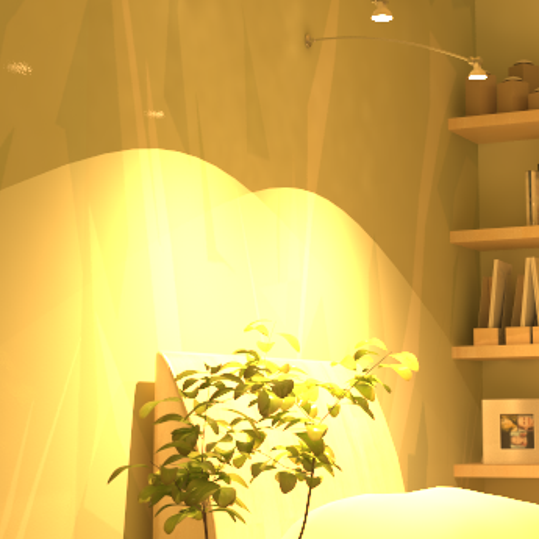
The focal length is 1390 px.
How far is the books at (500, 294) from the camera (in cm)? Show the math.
Edges: (505, 262), (500, 329)
Real size ≈ 23.6 cm
Size in pixels = √((505 − 500)² + (329 − 262)²) = 67 px
Depth = focal length × real size ÷ size in pixels = 1390 × 23.6 ÷ 67 = 489.6 cm
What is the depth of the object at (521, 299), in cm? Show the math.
Edges: (526, 274), (520, 344)
Real size ≈ 24.5 cm
Size in pixels = √((526 − 520)² + (344 − 274)²) = 70 px
Depth = focal length × real size ÷ size in pixels = 1390 × 24.5 ÷ 70 = 486.5 cm
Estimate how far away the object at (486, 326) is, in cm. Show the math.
Edges: (507, 267), (490, 345)
Real size ≈ 28.3 cm
Size in pixels = √((507 − 490)² + (345 − 267)²) = 80 px
Depth = focal length × real size ÷ size in pixels = 1390 × 28.3 ÷ 80 = 491.7 cm
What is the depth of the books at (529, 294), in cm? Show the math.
Edges: (533, 257), (526, 343)
Real size ≈ 29.8 cm
Size in pixels = √((533 − 526)² + (343 − 257)²) = 86 px
Depth = focal length × real size ÷ size in pixels = 1390 × 29.8 ÷ 86 = 481.7 cm
